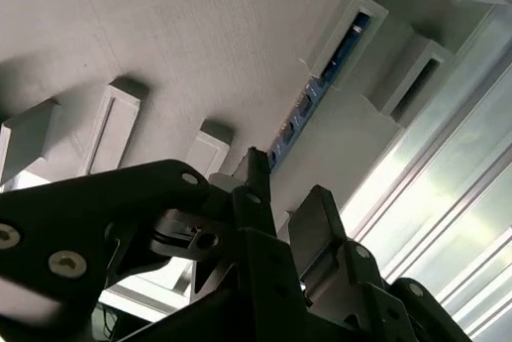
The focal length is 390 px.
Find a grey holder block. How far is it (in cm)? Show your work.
Pixel: (125, 94)
Edge pixels: (94, 123), (130, 137)
Apparent span = sqrt((130 - 94)^2 + (137 - 123)^2) = 39 px
Physical span: about 1.8 cm
Depth = focal length * physical span / apparent span = 390 * 1.8 / 39 = 18.0 cm
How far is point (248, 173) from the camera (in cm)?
13.6
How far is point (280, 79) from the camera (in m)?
0.188
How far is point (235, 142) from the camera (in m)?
0.205
